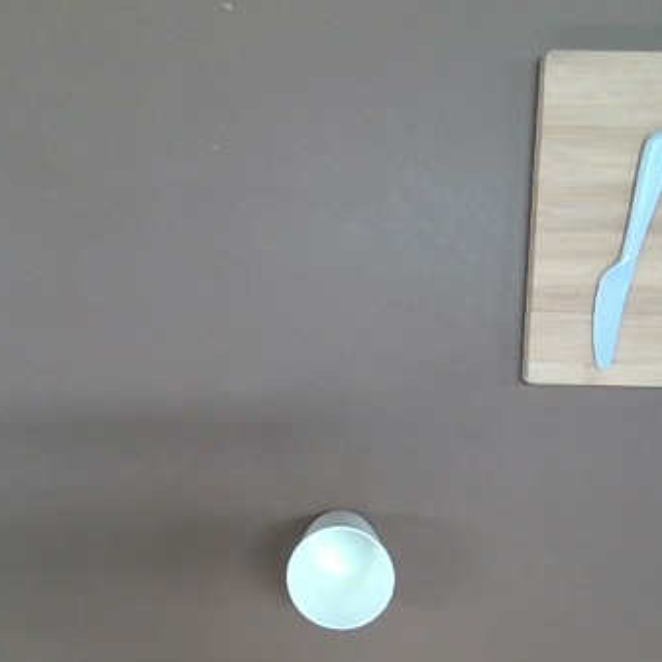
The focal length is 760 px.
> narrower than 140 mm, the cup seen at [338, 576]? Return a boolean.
True
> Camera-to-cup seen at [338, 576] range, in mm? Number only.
535
